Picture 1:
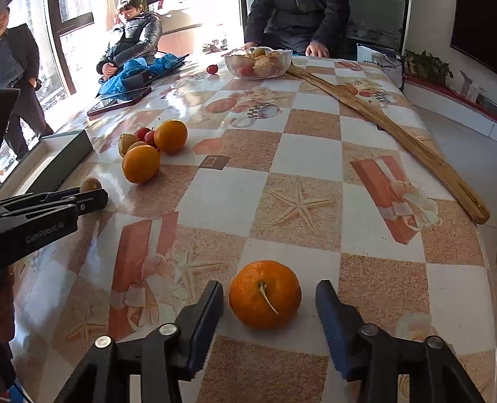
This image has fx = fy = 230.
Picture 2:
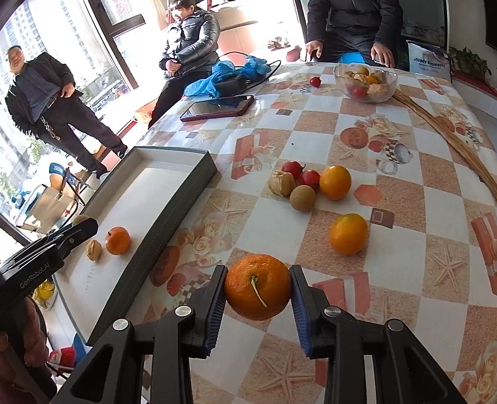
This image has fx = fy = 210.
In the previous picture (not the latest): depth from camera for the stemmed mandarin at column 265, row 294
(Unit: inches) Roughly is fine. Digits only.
4

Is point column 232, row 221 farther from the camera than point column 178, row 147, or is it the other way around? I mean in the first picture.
point column 178, row 147

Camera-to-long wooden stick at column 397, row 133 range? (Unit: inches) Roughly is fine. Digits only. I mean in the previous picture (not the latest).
8

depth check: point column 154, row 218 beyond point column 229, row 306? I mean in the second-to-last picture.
Yep.

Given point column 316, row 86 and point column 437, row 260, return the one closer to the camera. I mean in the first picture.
point column 437, row 260

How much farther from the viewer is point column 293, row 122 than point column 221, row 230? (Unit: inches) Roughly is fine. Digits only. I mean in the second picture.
3

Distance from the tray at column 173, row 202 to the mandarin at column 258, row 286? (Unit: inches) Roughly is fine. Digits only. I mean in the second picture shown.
7

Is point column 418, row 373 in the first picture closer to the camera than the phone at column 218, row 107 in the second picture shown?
Yep.

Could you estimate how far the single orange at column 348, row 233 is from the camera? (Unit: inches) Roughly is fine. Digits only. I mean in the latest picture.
6

